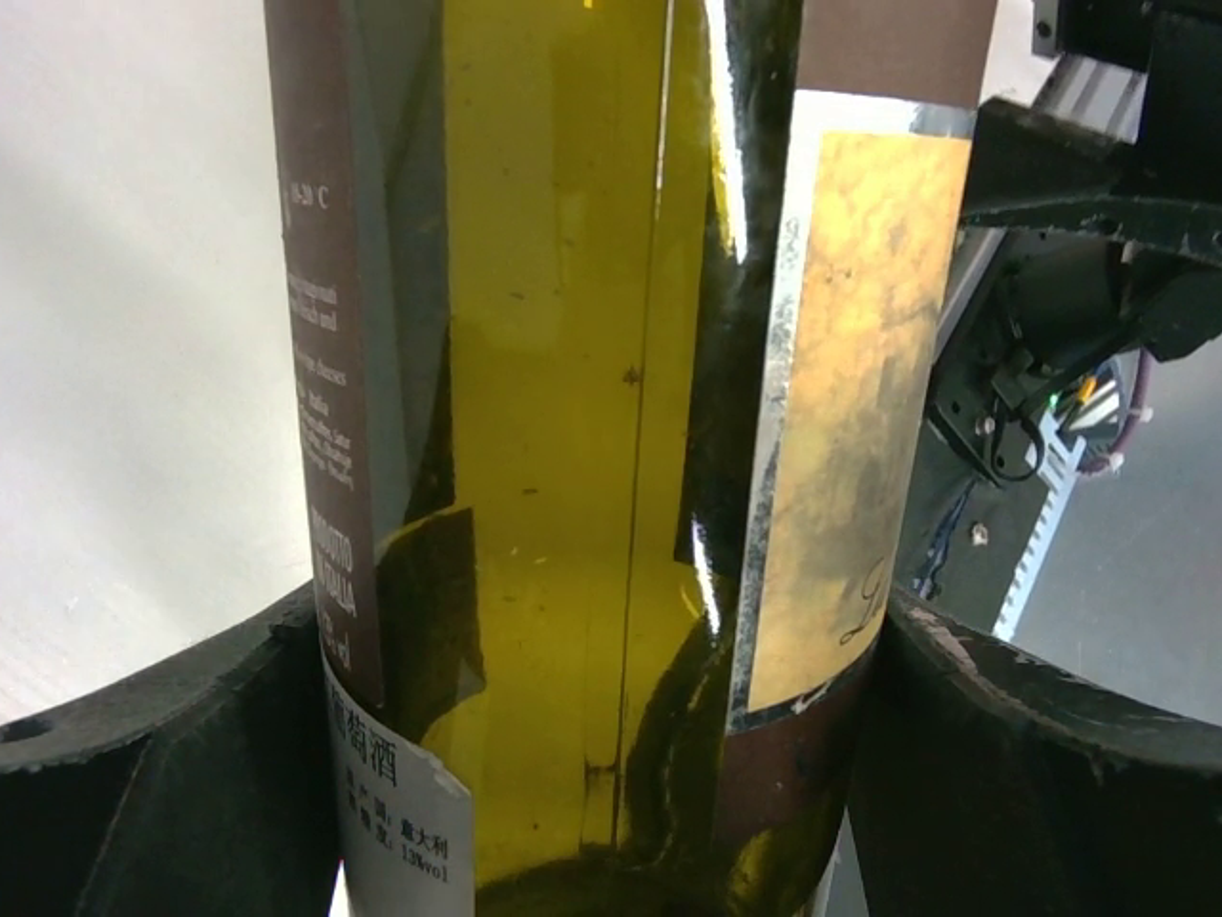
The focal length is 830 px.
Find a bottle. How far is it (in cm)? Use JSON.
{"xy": [623, 191], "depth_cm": 6.7}
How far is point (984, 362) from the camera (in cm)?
42.6
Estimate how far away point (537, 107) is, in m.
0.065
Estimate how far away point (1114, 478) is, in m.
0.482
